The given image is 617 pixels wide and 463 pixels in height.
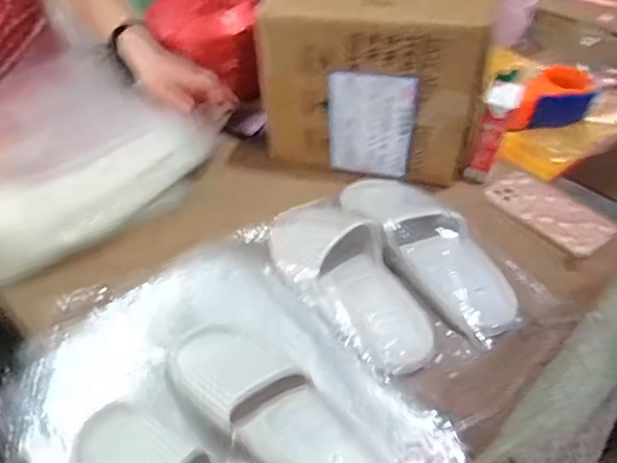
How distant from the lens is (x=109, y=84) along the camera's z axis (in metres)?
0.892

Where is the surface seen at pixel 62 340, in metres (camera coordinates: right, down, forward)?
(-0.280, 0.125, 0.579)

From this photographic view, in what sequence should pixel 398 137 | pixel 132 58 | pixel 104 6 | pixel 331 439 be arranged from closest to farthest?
pixel 331 439, pixel 398 137, pixel 132 58, pixel 104 6

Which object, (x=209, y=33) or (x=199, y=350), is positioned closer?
(x=199, y=350)

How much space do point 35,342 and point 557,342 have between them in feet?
1.879

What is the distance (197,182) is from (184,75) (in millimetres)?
194

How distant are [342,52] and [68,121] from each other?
1.445 ft

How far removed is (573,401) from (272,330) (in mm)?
319

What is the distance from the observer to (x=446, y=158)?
0.753 meters

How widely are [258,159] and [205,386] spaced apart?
377 mm

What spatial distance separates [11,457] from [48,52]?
805 mm

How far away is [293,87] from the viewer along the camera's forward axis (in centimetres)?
70.7

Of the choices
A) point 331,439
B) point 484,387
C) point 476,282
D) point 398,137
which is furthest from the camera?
point 398,137

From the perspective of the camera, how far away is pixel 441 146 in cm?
73.6

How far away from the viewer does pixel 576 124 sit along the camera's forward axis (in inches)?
35.05

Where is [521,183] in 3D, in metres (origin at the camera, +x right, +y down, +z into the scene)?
(0.298, -0.065, 0.762)

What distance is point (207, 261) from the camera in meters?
0.678

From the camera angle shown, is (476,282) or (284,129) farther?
(284,129)

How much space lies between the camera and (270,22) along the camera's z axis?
670mm

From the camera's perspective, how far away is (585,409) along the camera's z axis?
0.532 meters

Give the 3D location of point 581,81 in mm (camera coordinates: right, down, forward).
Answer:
(453, -248, 921)

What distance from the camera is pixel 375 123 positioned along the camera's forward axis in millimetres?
724

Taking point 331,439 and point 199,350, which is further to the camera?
point 199,350
